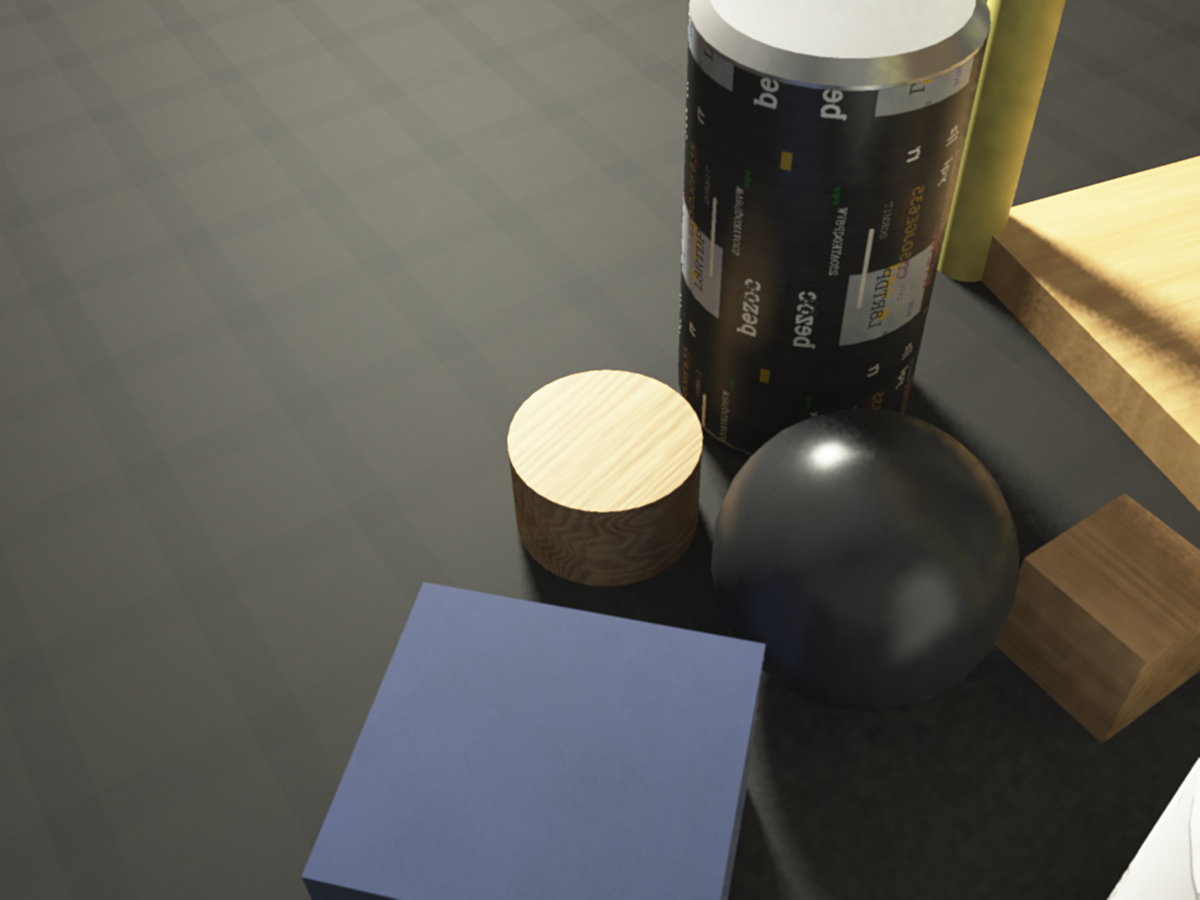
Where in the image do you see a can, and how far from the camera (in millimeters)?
(816, 201), 277 millimeters

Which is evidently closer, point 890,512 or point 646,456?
point 890,512

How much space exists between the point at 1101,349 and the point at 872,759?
0.465 ft

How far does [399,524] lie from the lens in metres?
0.333

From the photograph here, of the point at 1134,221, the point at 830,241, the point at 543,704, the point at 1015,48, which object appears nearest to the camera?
the point at 543,704

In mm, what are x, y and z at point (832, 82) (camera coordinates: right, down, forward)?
(47, -75, 256)

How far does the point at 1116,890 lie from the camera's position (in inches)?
8.15

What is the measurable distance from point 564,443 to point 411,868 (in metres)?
0.127

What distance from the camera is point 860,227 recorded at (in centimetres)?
28.2

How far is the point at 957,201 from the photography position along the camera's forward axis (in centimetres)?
37.8

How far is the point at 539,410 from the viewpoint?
31.9cm

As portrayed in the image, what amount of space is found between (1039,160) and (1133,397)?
0.131 metres

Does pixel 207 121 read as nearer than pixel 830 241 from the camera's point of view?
No

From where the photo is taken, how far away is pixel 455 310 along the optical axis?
391mm

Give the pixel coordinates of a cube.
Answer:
(1108,616)

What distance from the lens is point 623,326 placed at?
0.384m

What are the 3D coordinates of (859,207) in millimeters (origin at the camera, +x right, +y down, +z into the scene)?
(58, -54, 277)

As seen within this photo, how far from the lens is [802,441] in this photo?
0.869ft

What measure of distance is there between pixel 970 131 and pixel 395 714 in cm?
24.1
